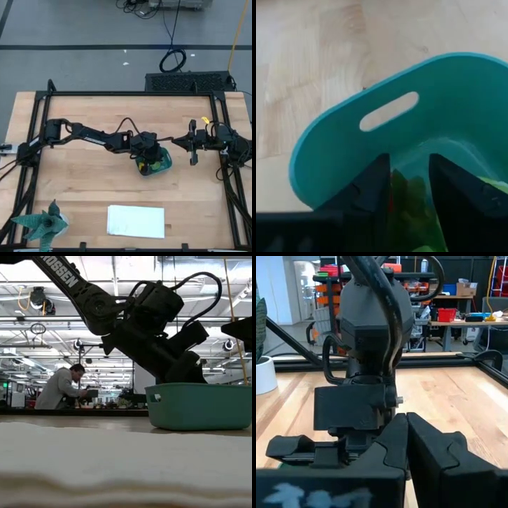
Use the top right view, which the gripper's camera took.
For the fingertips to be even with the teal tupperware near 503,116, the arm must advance 1.2 centimetres.
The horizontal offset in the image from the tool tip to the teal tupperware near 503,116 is 4.5 centimetres to the right.
